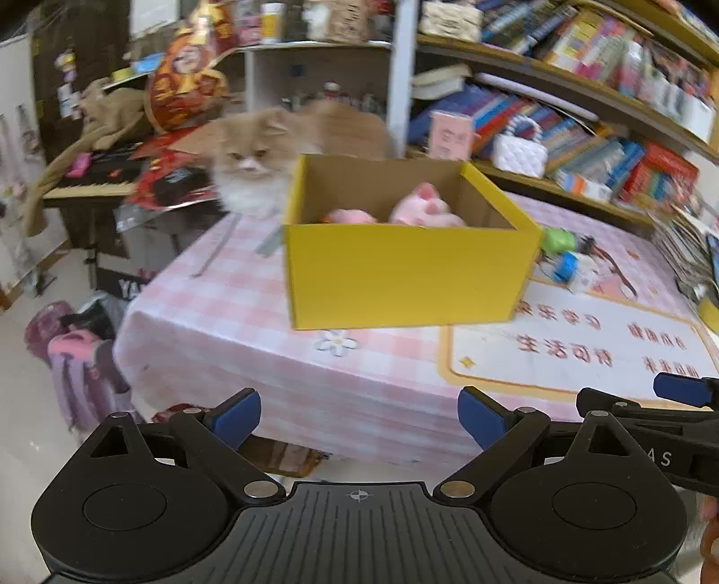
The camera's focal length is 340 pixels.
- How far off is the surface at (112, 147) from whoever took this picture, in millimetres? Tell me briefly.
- In this image, the depth of the surface at (112, 147) is roughly 764 mm.
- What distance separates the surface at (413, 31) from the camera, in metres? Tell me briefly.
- The surface at (413, 31) is at a depth of 0.52 m.
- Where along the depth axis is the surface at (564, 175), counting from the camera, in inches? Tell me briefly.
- The camera is separated from the surface at (564, 175) by 26 in.
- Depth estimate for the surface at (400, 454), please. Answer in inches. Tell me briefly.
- The camera sees the surface at (400, 454) at a depth of 14 in.
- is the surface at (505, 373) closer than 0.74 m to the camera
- yes
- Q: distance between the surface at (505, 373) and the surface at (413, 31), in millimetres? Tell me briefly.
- From the surface at (505, 373) to the surface at (413, 31) it is 689 mm.
